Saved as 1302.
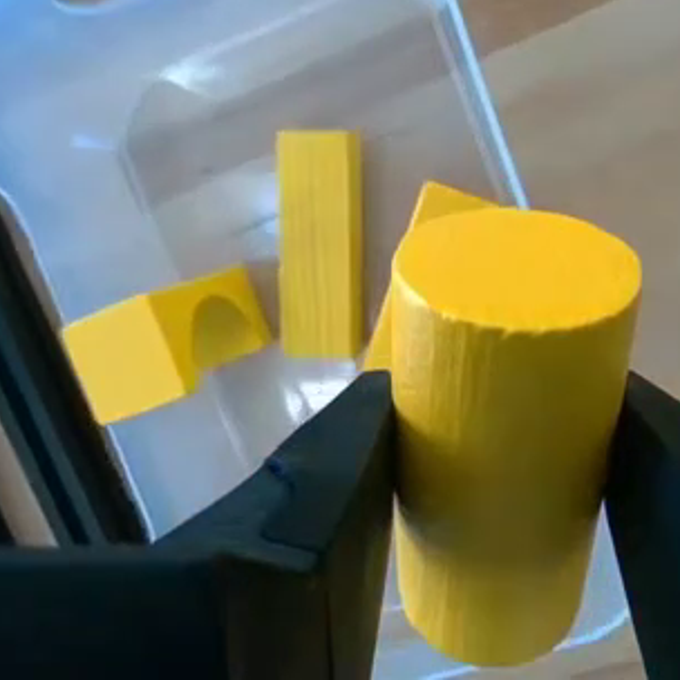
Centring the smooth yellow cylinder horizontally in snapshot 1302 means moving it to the left.
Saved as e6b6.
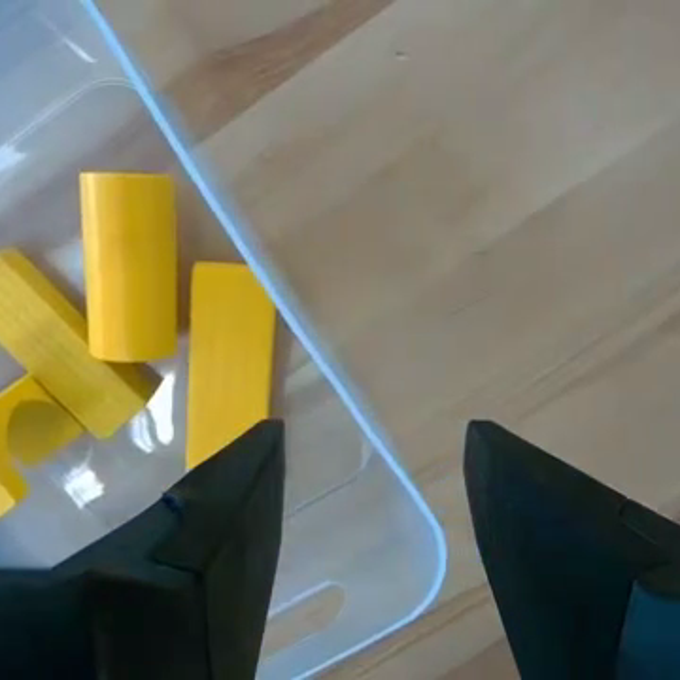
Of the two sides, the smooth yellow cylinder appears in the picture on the left.
